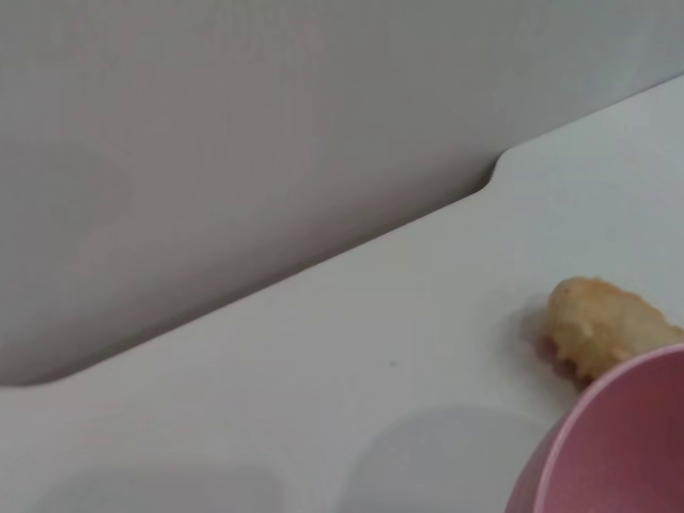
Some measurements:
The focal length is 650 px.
Query: Depth of the surface at (x=265, y=210) minus depth of the surface at (x=150, y=49)? Tell me briefly.
Result: Estimated 110 mm.
Query: Depth of the surface at (x=644, y=258) from the viewer? Tell me briefly.
Result: That's 426 mm.
Query: For the surface at (x=674, y=275) and the surface at (x=671, y=177), which is farther from the camera? Tell me briefly.
Result: The surface at (x=671, y=177) is further away.
Query: what is distance between the surface at (x=265, y=210) and the surface at (x=34, y=110)
Tell me briefly.
Result: They're about 145 mm apart.
Query: What's the camera's distance to the surface at (x=191, y=406)? Tell me briefly.
Result: Maybe 321 mm.
Query: From this vantage point, how far off is the surface at (x=34, y=110)? Tell me briefly.
Result: Around 251 mm.
